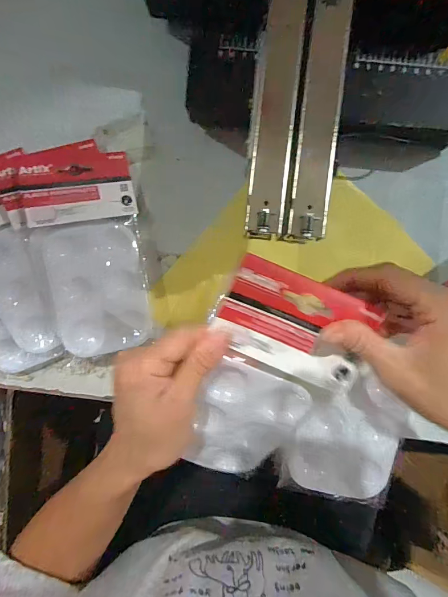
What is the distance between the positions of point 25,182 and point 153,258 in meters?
0.13

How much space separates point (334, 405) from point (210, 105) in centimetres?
28.2

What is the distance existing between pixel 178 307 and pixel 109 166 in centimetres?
15.6

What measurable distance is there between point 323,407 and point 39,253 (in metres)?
0.29

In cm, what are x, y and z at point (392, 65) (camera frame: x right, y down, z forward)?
(14.1, -19.5, 28.4)

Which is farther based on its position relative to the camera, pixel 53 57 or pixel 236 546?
pixel 53 57

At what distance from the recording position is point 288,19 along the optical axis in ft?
0.75

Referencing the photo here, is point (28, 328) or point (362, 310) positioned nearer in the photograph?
point (362, 310)

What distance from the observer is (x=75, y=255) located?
32.5cm

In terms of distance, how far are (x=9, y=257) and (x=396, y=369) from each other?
1.135ft

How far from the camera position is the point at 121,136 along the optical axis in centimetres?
33.5

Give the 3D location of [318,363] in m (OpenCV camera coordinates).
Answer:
(0.062, 0.042, 0.222)

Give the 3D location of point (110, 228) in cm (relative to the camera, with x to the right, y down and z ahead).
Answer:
(-11.1, -6.9, 33.2)

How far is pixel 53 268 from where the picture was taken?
32.3 cm

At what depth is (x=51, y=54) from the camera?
0.36m

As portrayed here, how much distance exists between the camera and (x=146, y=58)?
0.33 meters

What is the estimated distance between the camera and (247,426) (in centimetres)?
25.8

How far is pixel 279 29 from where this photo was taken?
0.23 metres

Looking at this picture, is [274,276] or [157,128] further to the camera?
[157,128]

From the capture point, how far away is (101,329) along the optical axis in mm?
336

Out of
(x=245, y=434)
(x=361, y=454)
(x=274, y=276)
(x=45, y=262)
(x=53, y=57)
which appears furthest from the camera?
(x=53, y=57)

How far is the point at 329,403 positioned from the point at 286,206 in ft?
0.54

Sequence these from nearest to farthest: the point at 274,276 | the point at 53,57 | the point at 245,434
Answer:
the point at 274,276, the point at 245,434, the point at 53,57
